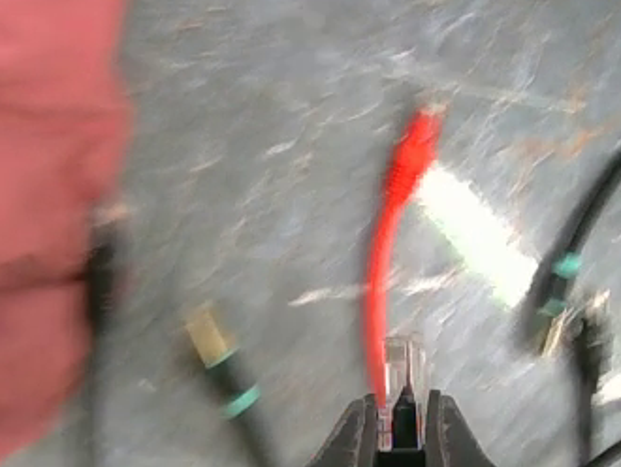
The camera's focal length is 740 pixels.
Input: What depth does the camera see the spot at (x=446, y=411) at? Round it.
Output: 13 centimetres.
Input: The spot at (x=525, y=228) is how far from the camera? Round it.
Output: 31 centimetres.
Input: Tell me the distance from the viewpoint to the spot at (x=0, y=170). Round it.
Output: 24 centimetres.
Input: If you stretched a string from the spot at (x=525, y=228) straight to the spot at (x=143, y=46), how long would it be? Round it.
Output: 16 centimetres.
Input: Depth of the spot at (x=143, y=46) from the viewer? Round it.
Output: 28 centimetres.
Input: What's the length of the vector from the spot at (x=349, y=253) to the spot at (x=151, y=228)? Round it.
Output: 7 centimetres.
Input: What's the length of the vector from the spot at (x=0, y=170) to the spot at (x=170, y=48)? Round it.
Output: 8 centimetres.
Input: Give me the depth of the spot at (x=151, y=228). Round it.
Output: 28 centimetres.
